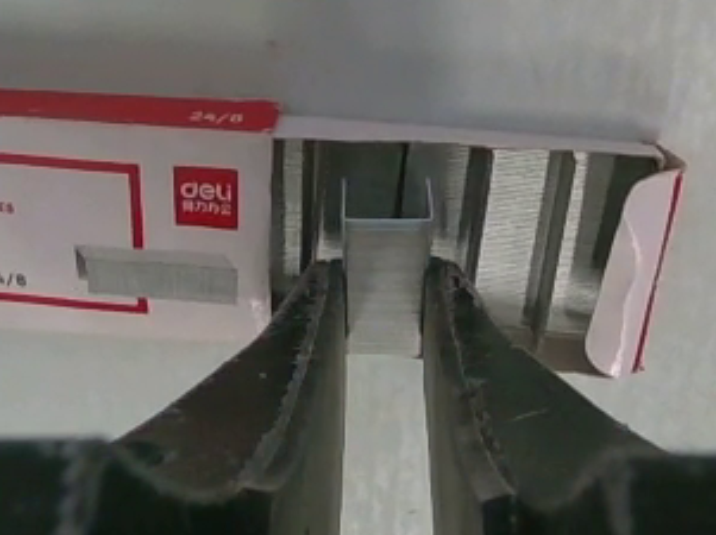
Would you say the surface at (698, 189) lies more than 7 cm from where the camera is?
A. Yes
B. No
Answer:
A. Yes
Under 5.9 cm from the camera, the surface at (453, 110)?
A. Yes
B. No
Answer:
B. No
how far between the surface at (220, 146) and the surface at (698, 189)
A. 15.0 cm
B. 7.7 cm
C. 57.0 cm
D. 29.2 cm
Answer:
B. 7.7 cm
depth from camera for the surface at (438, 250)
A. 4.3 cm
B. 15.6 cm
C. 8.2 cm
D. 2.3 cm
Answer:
B. 15.6 cm
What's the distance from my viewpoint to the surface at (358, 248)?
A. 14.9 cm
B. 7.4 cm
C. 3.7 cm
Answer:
A. 14.9 cm
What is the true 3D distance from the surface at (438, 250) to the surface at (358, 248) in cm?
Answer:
1.5 cm
